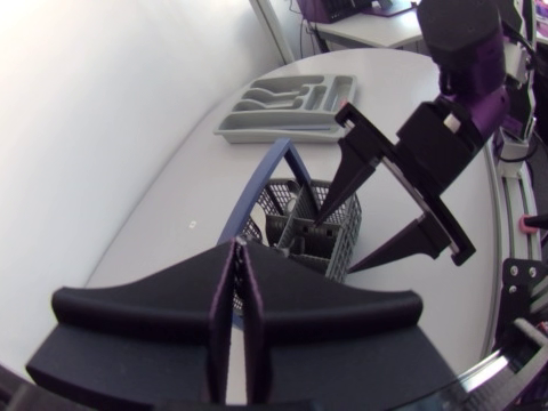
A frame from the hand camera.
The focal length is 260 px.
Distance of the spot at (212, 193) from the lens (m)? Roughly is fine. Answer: 0.62 metres
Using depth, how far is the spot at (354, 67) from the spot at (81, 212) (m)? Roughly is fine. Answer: 0.95 metres
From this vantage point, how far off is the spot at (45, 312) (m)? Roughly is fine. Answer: 0.46 metres
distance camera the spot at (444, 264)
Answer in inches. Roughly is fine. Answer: 13 inches
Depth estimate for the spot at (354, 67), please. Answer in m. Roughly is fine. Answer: 0.75 metres
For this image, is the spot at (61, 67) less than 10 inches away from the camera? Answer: No
